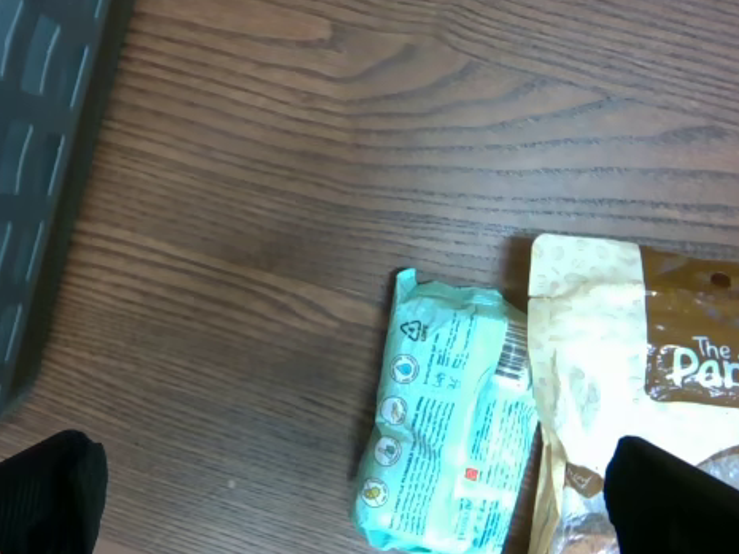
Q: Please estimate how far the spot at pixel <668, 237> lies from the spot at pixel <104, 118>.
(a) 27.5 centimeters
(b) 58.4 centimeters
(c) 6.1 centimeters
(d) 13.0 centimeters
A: (a)
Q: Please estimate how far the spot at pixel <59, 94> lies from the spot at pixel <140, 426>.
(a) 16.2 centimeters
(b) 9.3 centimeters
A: (a)
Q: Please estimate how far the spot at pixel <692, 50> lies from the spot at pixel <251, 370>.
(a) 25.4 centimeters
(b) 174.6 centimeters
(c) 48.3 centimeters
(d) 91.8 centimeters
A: (a)
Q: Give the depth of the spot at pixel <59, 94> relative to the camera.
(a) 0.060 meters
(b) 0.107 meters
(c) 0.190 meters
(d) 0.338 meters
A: (c)
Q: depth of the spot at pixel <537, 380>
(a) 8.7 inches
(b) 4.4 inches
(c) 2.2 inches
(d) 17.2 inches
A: (a)
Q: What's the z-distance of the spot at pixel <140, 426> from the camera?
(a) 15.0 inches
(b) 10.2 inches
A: (b)
